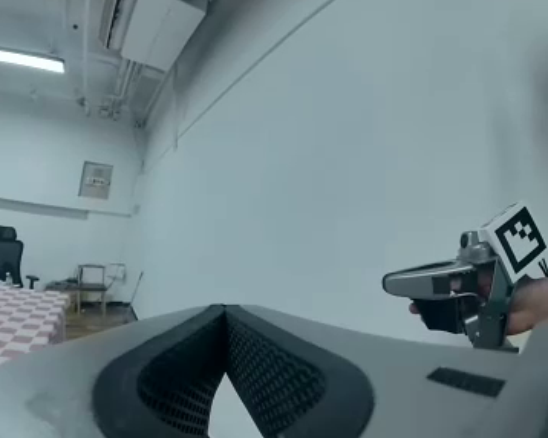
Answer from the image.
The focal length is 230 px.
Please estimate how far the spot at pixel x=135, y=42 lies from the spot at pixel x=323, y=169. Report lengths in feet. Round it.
7 ft

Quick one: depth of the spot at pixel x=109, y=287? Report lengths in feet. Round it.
9 ft

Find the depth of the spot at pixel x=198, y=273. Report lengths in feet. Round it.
4 ft

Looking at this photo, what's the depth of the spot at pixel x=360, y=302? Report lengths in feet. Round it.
2 ft

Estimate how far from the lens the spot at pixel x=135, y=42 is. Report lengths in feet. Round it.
5 ft

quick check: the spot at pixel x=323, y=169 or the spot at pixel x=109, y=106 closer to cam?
The spot at pixel x=323, y=169

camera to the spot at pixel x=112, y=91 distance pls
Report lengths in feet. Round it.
8 ft

